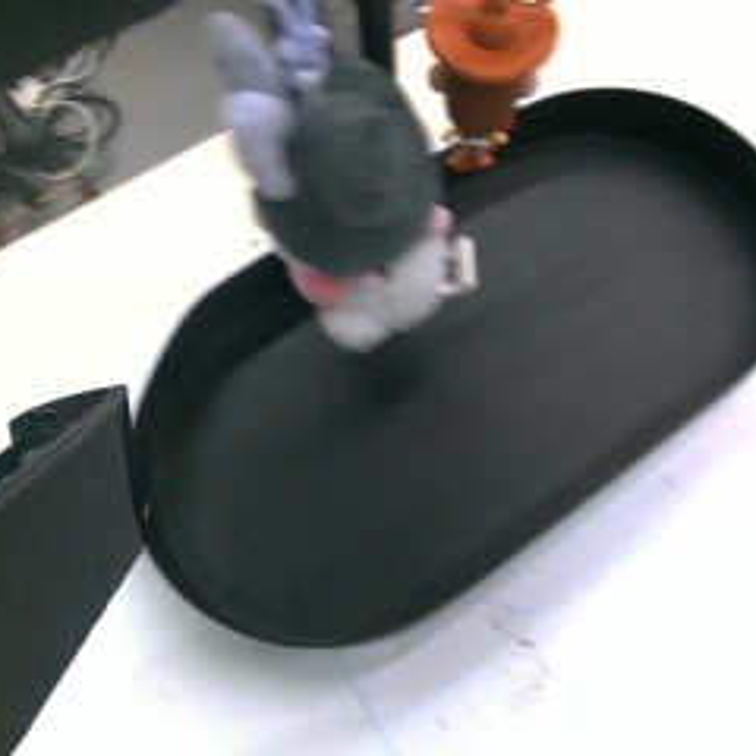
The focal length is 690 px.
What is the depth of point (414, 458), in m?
0.277
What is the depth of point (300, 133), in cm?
17.1
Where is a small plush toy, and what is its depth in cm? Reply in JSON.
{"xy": [492, 39], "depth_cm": 20.6}
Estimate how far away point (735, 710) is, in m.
0.238
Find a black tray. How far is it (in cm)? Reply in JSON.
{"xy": [360, 474], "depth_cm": 27.6}
